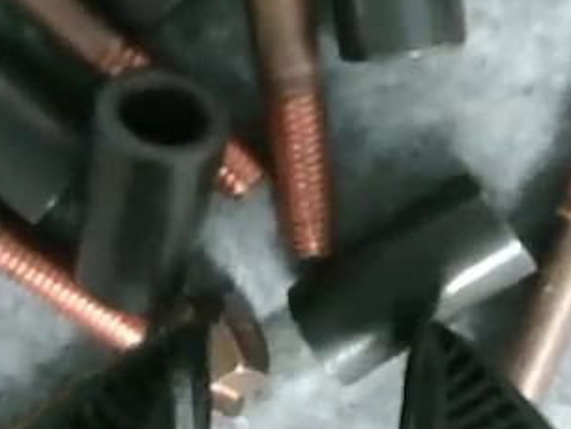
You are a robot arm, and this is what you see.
camera-to-point at (158, 291) distance: 12.2 centimetres
measured depth of the point at (47, 220): 12.9 centimetres
depth to the point at (236, 310): 13.0 centimetres
camera-to-point at (482, 265) distance: 12.2 centimetres
Euclidean distance the point at (236, 310) to the point at (66, 25): 4.9 centimetres
